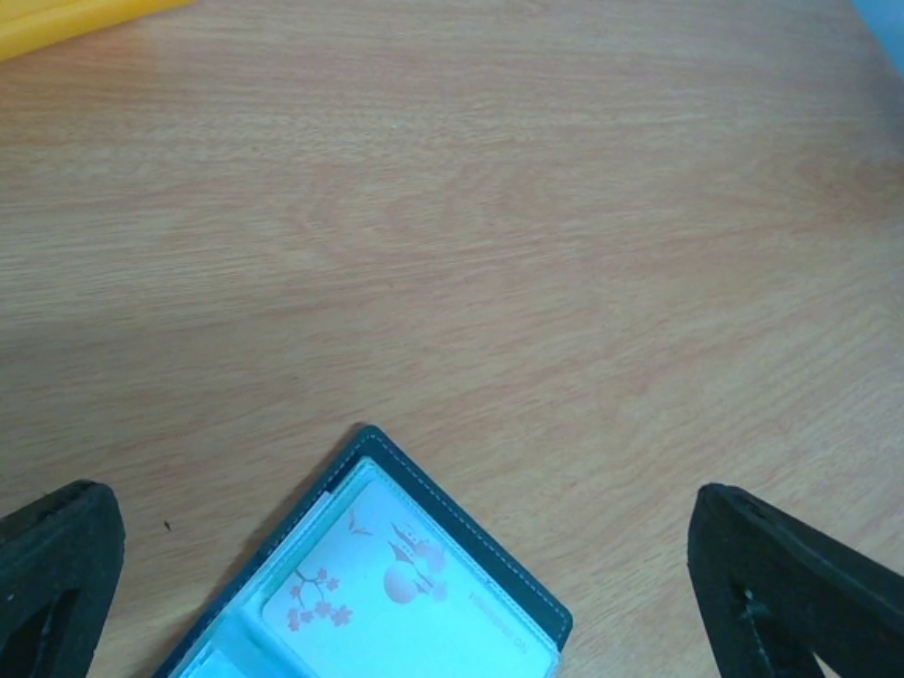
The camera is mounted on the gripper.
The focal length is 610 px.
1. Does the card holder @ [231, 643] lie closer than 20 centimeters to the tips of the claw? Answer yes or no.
yes
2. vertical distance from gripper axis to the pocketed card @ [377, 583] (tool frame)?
9.0 centimeters down
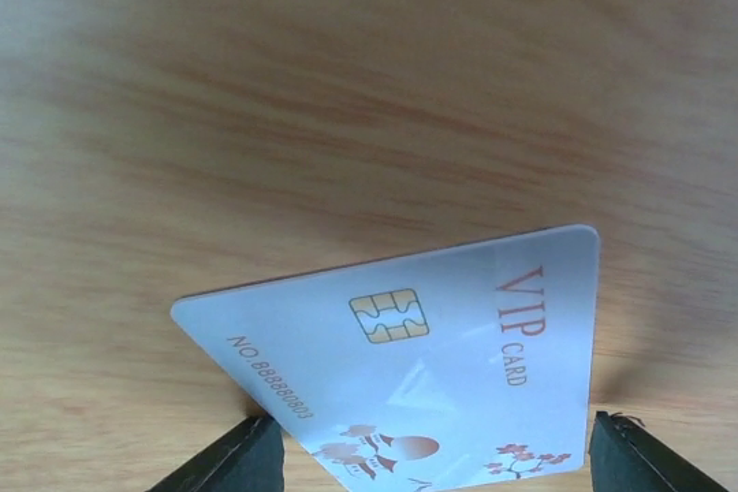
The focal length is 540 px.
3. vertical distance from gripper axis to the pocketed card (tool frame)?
1.8 centimeters up
